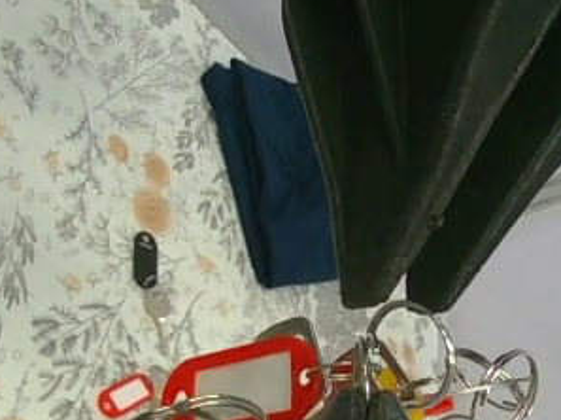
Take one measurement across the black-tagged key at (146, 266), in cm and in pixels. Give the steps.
Real size ≈ 4.8 cm
Endpoints: (146, 231), (146, 290)
Apparent size = 290 - 231 = 59 px
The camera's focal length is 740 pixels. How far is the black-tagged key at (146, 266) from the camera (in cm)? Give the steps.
Distance from the camera = focal length · real size / apparent size = 740 · 4.8 / 59 = 60.2 cm
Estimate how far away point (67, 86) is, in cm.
55.5
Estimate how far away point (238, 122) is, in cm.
69.9
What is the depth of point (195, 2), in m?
0.722
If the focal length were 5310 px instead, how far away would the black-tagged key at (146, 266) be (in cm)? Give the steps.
Distance from the camera = focal length · real size / apparent size = 5310 · 4.8 / 59 = 432.0 cm
